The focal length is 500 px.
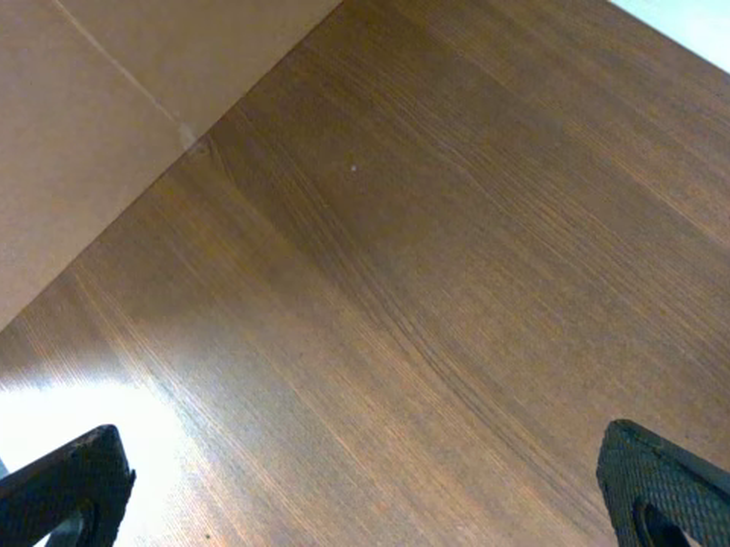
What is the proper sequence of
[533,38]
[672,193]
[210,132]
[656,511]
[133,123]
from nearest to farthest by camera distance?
[656,511], [672,193], [133,123], [533,38], [210,132]

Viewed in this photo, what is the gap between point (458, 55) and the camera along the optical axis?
0.54m

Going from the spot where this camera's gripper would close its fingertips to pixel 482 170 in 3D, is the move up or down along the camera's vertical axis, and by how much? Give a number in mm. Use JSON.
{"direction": "up", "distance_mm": 139}

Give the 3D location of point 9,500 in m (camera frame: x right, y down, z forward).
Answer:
(-0.049, 0.031, 0.067)

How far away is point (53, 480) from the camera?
0.07 meters

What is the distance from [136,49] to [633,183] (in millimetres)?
481

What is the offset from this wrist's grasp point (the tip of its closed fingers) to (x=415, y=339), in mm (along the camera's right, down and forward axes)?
(49, 30, 380)

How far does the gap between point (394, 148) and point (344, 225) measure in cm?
10.0

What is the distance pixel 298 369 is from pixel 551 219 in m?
0.29

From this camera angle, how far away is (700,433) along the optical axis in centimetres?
41.2

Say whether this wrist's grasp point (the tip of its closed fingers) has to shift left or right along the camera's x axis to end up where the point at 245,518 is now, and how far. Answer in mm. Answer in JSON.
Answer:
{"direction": "left", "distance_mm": 112}

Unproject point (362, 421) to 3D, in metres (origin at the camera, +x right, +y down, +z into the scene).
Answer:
(-0.002, 0.140, 0.466)

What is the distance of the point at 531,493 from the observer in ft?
1.39

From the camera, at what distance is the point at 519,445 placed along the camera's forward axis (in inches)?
17.14

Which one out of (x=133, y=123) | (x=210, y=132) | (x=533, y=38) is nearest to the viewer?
(x=133, y=123)

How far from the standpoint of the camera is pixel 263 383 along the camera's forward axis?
0.49 metres

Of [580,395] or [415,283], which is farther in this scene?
[415,283]

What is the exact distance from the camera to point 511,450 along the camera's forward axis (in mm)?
435

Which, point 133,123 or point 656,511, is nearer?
point 656,511

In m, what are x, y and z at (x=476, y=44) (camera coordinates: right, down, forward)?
(0.123, -0.253, 0.542)

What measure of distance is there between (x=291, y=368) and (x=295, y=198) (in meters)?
0.18

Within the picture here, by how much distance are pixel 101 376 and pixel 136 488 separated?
0.405ft

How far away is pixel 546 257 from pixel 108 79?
1.432 ft

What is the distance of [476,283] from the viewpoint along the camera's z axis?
47.8cm

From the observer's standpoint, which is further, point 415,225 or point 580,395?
point 415,225

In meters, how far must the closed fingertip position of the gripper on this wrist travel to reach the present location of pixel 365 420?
0.39

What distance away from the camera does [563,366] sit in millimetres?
445
